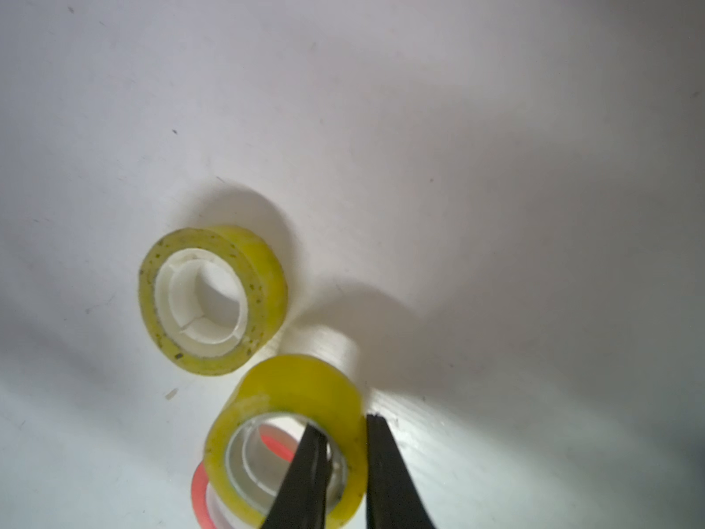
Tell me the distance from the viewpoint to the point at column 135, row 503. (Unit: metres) 0.140 metres.
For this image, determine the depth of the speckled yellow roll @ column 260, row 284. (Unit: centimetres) 9.1 centimetres.
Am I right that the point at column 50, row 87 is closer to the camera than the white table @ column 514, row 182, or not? No.
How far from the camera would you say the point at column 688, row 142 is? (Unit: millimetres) 80 millimetres.
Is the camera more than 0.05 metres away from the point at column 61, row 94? Yes.
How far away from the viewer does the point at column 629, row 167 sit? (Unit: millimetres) 84 millimetres.
